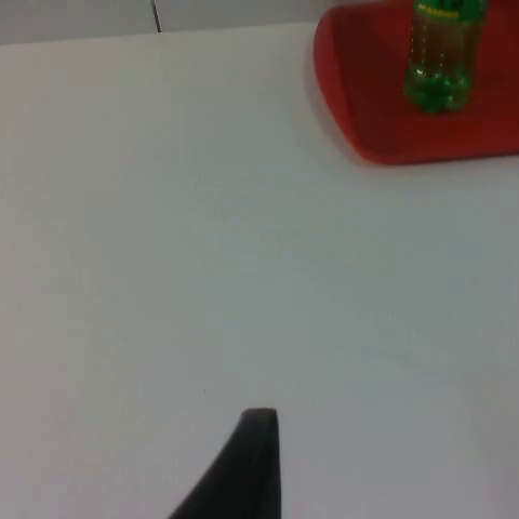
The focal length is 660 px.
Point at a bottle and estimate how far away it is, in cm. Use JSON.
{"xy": [447, 26], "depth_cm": 55.0}
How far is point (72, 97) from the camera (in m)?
0.66
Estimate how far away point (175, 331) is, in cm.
47.7
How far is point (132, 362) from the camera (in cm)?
46.2
